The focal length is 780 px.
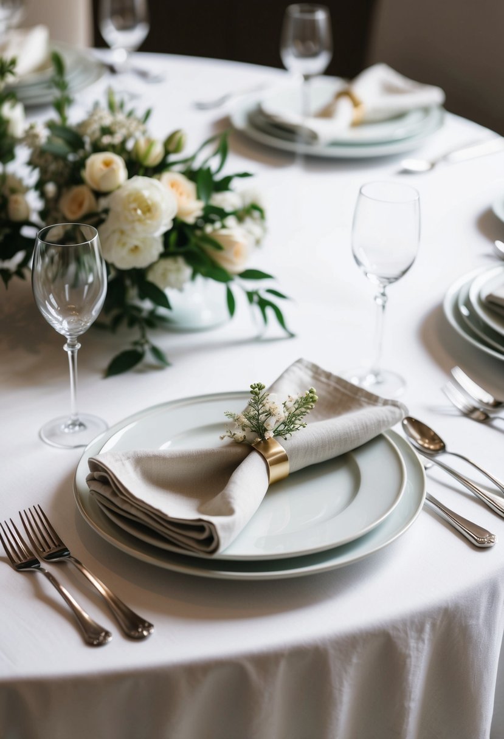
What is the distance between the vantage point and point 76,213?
110cm

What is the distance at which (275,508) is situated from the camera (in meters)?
0.76

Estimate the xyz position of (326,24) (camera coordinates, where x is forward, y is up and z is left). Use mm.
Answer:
(1776, 783, -170)

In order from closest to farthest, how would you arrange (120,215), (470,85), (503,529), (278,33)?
(503,529), (120,215), (470,85), (278,33)

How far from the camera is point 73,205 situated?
111 centimetres

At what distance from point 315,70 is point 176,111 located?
372mm

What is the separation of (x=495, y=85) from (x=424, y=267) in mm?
1033

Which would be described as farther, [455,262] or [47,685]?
[455,262]

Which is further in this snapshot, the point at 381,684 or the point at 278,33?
the point at 278,33

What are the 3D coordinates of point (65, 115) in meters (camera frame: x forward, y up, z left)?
(1.30, 0.42, 0.31)

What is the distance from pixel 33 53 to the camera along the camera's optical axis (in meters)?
1.98

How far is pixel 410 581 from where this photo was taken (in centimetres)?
71

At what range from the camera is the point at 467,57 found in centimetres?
216

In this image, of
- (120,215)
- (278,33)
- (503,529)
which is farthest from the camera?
(278,33)

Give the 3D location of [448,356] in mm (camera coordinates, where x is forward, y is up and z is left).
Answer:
(1104, 18, -277)

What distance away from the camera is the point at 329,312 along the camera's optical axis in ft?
4.01

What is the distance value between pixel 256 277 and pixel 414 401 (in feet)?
1.01

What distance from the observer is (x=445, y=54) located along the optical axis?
2.22 metres

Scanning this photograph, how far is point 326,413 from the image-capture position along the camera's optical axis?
0.89m

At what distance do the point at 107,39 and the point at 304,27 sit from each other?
60 cm

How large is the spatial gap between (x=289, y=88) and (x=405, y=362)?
113 cm

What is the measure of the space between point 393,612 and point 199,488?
0.22 m

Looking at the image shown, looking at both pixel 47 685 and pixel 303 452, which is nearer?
pixel 47 685
